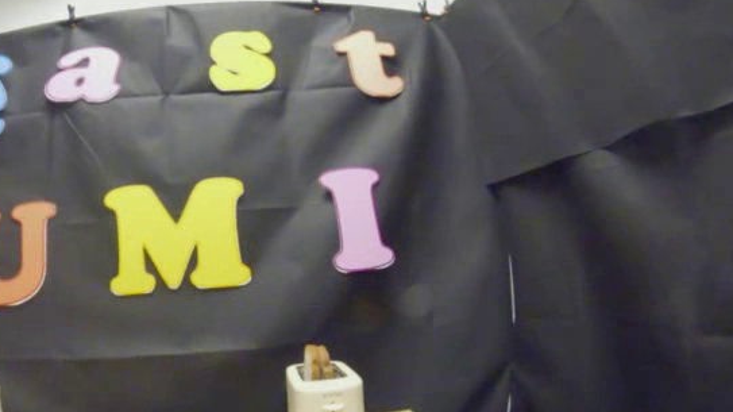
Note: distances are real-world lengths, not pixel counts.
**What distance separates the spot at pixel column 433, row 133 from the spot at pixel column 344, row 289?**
0.605 meters

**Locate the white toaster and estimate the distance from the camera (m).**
column 324, row 407, 0.655 meters

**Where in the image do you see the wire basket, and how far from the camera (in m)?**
Not found

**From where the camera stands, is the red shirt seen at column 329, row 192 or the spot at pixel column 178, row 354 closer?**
Not in view

